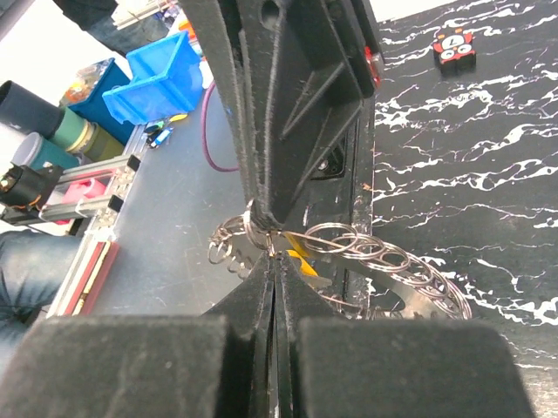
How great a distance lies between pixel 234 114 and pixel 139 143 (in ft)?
2.555

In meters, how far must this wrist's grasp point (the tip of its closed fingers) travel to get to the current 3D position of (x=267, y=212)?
0.025

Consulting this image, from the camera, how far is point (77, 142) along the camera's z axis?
6.658 feet

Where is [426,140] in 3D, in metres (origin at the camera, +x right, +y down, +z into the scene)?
(0.206, -0.100, 0.475)

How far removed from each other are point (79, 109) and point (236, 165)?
1.871 meters

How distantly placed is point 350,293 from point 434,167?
0.199m

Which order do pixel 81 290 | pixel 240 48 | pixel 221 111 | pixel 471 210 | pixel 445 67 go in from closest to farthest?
pixel 240 48
pixel 471 210
pixel 445 67
pixel 81 290
pixel 221 111

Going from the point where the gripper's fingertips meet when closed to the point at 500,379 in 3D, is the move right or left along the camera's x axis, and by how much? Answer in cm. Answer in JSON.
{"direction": "right", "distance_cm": 2.1}

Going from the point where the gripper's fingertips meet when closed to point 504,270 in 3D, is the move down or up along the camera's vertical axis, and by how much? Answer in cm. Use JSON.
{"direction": "down", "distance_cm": 4.1}

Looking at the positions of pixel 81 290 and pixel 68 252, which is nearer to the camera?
pixel 81 290

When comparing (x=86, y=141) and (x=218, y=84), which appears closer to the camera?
(x=218, y=84)

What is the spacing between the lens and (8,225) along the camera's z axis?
108.2cm

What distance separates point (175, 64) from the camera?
740 millimetres

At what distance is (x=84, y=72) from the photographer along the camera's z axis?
221.5 cm

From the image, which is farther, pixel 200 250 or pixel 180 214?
pixel 180 214

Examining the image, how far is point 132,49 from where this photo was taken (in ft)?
5.064

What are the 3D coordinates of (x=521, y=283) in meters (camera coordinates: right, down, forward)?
(0.245, 0.072, 0.341)

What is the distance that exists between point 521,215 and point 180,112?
27.74 inches

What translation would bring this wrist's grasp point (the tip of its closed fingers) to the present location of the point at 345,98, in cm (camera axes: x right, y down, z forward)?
(3.3, -7.5, 1.6)

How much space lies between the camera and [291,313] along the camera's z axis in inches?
3.15

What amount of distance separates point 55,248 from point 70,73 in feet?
6.236

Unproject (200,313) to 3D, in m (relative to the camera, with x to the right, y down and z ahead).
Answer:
(-0.116, 0.147, 0.500)

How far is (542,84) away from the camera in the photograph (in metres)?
0.439

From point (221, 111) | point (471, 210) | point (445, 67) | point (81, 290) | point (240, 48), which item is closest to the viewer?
point (240, 48)

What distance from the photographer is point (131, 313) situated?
0.560m

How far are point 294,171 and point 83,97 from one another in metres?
2.292

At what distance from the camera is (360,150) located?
1.708 feet
